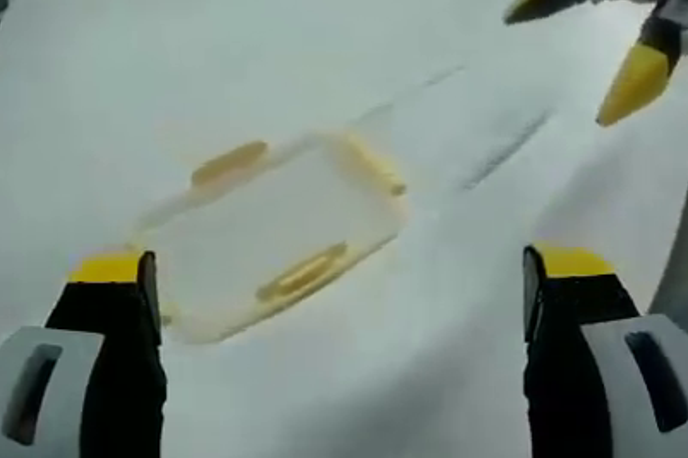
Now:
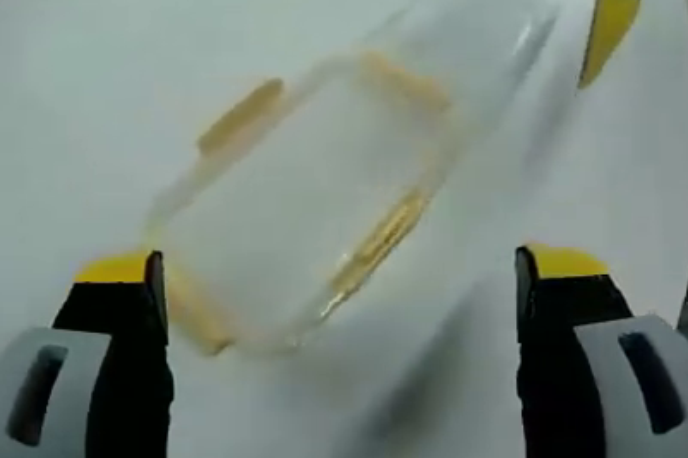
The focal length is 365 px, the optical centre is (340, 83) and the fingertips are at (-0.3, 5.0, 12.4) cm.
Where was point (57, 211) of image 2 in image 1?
[70, 202]
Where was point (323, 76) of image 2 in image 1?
[304, 147]
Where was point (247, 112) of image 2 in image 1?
[230, 163]
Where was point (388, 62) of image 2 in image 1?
[364, 146]
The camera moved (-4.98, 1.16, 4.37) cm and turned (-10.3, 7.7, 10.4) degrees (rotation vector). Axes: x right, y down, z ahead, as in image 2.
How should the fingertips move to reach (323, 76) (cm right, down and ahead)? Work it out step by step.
Match in image 1: (304, 147)
Lens distortion: small
Without the rotation = (304, 147) rotated by (10.3, -7.7, -10.4) degrees = (261, 92)
Shift in x = 261 - 323 = -62 px
Pixels from centre = 261 - 340 = -79 px
Depth = (focal length * move right - pixels from centre * move ahead) / shift = (365 * (-4.98) - (-79) * 4.37) / (-62) = (-1817.7 - (-345.23)) / (-62) = -1472.47 / (-62) = 23.7 cm
Right of the camera = (x - centre x) * depth / focal length = (323 - 340) * 23.7 / 365 = -1.1 cm
Down from the camera = (y - centre y) * depth / focal length = (76 - 83) * 23.7 / 365 = -0.5 cm
Offset = (right, down, depth) - fingertips = (-1.1, -0.5, 23.7) - (-0.3, 5.0, 12.4) = (-0.8, -5.5, 11.3) cm
Between the fingers? no
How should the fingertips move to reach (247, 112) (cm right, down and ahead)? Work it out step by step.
Match in image 1: (230, 163)
Lens distortion: small
Without the rotation = (230, 163) rotated by (10.3, -7.7, -10.4) degrees = (189, 122)
Shift in x = 189 - 247 = -58 px
Pixels from centre = 189 - 340 = -151 px
Depth = (focal length * move right - pixels from centre * move ahead) / shift = (365 * (-4.98) - (-151) * 4.37) / (-58) = (-1817.7 - (-659.87)) / (-58) = -1157.83 / (-58) = 20.0 cm
Right of the camera = (x - centre x) * depth / focal length = (247 - 340) * 20.0 / 365 = -5.1 cm
Down from the camera = (y - centre y) * depth / focal length = (112 - 83) * 20.0 / 365 = 1.6 cm
Offset = (right, down, depth) - fingertips = (-5.1, 1.6, 20.0) - (-0.3, 5.0, 12.4) = (-4.8, -3.4, 7.6) cm
Between the fingers? no
